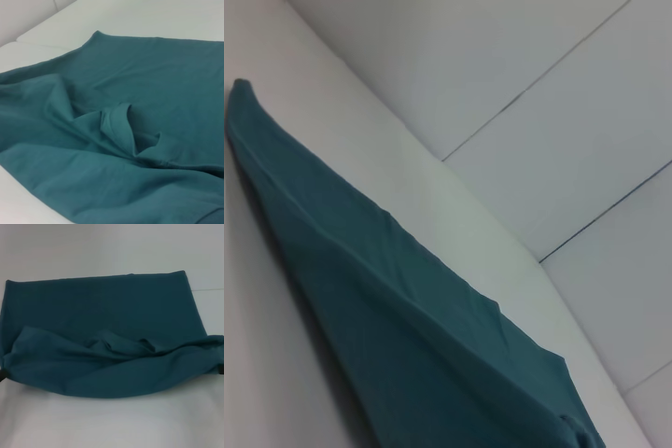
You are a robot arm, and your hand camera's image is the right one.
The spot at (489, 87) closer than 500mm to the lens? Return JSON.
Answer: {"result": false}
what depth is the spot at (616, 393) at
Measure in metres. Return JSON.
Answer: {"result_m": 1.016}
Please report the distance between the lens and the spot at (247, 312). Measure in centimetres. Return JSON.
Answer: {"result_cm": 28.0}
